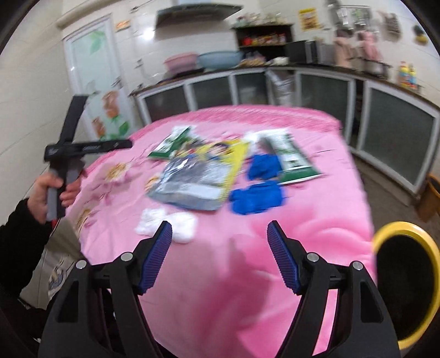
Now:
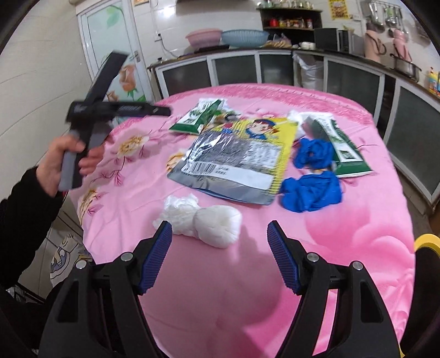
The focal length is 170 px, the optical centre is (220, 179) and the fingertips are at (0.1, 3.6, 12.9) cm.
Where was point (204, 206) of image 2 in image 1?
[171, 215]
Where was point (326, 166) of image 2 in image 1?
[272, 176]
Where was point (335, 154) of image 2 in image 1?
[281, 165]
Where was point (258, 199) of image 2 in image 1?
[210, 206]
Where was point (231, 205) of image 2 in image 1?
[191, 212]
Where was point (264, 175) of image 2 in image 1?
[216, 188]
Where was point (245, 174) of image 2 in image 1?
[203, 189]
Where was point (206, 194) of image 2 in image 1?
[174, 206]
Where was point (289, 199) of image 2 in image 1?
[237, 205]
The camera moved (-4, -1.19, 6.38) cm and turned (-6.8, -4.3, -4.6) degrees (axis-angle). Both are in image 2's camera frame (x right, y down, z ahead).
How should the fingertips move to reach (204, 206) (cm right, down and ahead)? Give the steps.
Same point in image 1: (171, 215)
Lens distortion: too large to triangulate
Estimated depth: about 21.1 cm
Right of the camera: about -1.9 cm
Down from the camera: about 3.5 cm
Offset = (right, down, depth) - fingertips = (-1.9, 3.5, 21.1) - (0.1, 3.6, 12.9) = (-2.0, -0.1, 8.2) cm
Between the fingers? no
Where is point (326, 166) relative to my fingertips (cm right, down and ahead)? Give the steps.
Same point in image 1: (272, 176)
Lens distortion: too large to triangulate
Estimated depth: about 21.2 cm
Right of the camera: about 15.5 cm
Down from the camera: about -1.9 cm
Offset = (right, down, depth) - fingertips = (15.5, -1.9, 21.2) - (0.1, 3.6, 12.9) = (15.4, -5.5, 8.3) cm
Between the fingers? no
